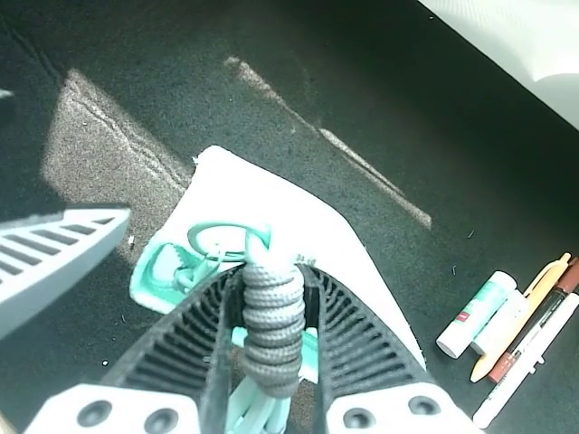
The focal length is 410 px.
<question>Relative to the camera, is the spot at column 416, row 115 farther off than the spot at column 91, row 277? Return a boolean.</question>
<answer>True</answer>
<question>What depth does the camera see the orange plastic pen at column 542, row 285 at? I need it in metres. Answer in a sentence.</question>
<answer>The distance between the lens and the orange plastic pen at column 542, row 285 is 0.368 metres.</answer>
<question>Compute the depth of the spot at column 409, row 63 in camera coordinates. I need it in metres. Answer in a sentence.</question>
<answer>Relative to the camera, the spot at column 409, row 63 sits at a depth of 0.409 metres.</answer>
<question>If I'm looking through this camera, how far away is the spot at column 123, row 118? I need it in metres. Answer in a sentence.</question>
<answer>The spot at column 123, row 118 is at a depth of 0.359 metres.</answer>
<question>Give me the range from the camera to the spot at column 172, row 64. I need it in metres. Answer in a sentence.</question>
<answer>From the viewpoint of this photo, the spot at column 172, row 64 is 0.378 metres away.</answer>
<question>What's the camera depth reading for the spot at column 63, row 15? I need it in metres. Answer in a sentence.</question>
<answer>The distance between the lens and the spot at column 63, row 15 is 0.379 metres.</answer>
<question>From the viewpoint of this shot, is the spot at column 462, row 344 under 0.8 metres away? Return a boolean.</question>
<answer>True</answer>
